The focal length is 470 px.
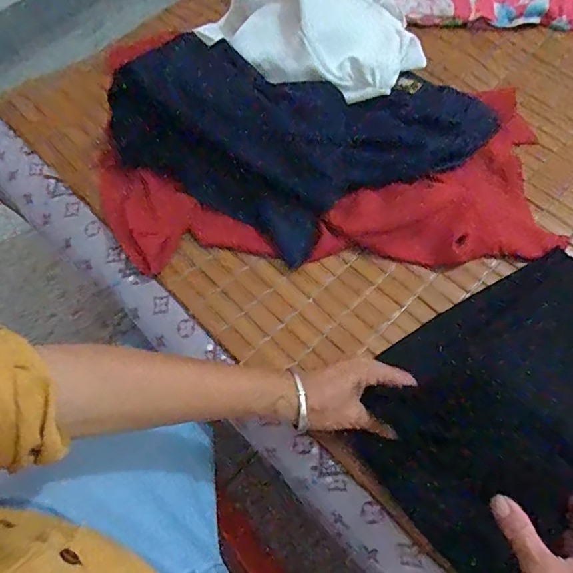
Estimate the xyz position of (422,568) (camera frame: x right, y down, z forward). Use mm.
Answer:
(122, 254, 427)

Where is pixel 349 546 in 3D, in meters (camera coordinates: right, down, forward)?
(0.059, 0.245, 0.448)

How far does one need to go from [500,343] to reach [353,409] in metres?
0.20

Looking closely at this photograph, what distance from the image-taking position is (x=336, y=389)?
40.0 cm

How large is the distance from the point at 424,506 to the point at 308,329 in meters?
0.21

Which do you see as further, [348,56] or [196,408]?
[348,56]

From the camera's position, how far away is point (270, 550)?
1.516 feet

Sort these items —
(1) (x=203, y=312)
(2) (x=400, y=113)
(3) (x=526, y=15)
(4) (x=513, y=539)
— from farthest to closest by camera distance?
(3) (x=526, y=15) > (2) (x=400, y=113) > (1) (x=203, y=312) > (4) (x=513, y=539)

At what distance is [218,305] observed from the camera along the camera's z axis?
21.35 inches

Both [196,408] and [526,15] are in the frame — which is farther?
[526,15]

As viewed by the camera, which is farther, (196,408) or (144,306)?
(144,306)

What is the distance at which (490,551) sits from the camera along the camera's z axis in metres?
0.41

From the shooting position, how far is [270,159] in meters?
0.58

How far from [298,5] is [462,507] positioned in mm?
586

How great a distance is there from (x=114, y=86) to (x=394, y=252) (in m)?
0.39

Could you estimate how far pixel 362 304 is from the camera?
542mm

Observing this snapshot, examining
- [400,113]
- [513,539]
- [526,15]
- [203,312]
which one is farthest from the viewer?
[526,15]

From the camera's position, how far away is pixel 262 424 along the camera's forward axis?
481 millimetres

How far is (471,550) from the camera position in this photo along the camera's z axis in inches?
16.52

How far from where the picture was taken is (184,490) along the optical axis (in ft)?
1.47

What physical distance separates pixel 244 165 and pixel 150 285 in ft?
0.60

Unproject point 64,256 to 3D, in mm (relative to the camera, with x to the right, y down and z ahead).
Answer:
(-276, -38, 592)

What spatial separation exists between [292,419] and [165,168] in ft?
1.10
